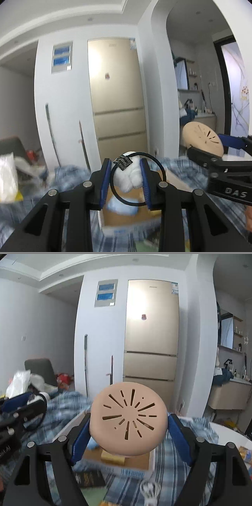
Operator: how far is it the round beige sponge at pixel (x=128, y=418) to the open cardboard box at pixel (x=136, y=462)
Give it in centimeters. A rough figure will do.
Robot: Approx. 22 cm
Operator: If you measured from the camera, how much farther would the spot at (x=68, y=360) be than the blue checked cloth at pixel (x=171, y=450) (centimeters)? A rough figure will do.
Robot: Approx. 298 cm
Operator: The open cardboard box at pixel (x=136, y=462) and the spot at (x=83, y=402): which one is nearer to the camera?
Robot: The open cardboard box at pixel (x=136, y=462)
Operator: Could you estimate how far the round beige sponge at pixel (x=128, y=418) is from the camera (centimeters)? A rough figure will do.
Robot: Approx. 10 cm
Operator: What's the camera's distance to the spot at (x=149, y=349) (centimeters)? A rough figure will do.
Robot: Approx. 109 cm
Operator: Of the spot at (x=123, y=390) and the spot at (x=67, y=401), which sits deeper in the scene?
Robot: The spot at (x=67, y=401)
Operator: distance from camera to the spot at (x=116, y=474) (centimeters)? A rough figure will do.
Robot: Approx. 20 cm
Operator: Depth of the spot at (x=160, y=372) from the viewer (centimeters)? A rough figure will do.
Robot: Approx. 112 cm
